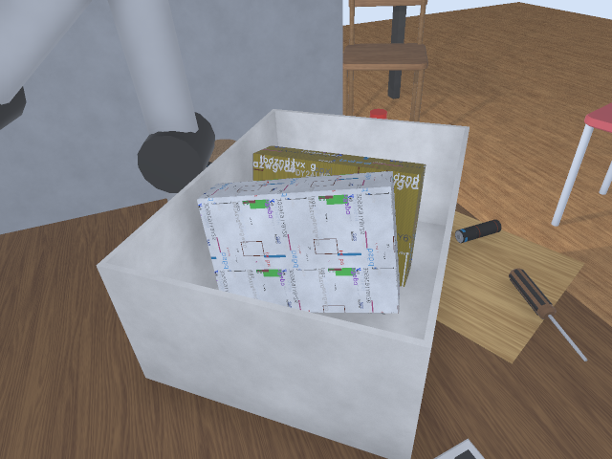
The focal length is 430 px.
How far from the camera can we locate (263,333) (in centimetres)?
36.6

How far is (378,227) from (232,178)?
0.768 ft

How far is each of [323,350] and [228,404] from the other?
0.570 feet

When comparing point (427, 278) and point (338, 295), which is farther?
point (427, 278)

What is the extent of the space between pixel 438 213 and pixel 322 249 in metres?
0.285

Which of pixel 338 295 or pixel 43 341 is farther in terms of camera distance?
pixel 43 341

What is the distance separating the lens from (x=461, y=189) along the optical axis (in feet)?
6.669

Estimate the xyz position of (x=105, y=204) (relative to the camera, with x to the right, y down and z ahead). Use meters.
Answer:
(-0.498, -0.063, 1.079)

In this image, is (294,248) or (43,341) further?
(43,341)

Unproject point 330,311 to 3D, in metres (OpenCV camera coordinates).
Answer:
(0.029, 0.098, 0.519)

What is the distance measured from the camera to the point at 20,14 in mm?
465

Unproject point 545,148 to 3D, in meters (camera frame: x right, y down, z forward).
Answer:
(1.284, -0.433, 2.324)

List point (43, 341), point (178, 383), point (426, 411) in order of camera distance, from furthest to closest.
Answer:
point (43, 341) → point (178, 383) → point (426, 411)

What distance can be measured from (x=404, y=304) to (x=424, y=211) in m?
0.194

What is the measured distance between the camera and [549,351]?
0.501 m

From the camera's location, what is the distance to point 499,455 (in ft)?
1.344

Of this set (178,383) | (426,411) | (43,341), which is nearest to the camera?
(426,411)

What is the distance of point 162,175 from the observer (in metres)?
0.623

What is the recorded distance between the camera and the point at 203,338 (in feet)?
1.330

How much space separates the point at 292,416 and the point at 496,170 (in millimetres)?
2038

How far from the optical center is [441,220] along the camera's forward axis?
0.698m

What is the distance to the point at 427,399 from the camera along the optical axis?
460 mm

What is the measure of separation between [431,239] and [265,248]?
0.971 feet
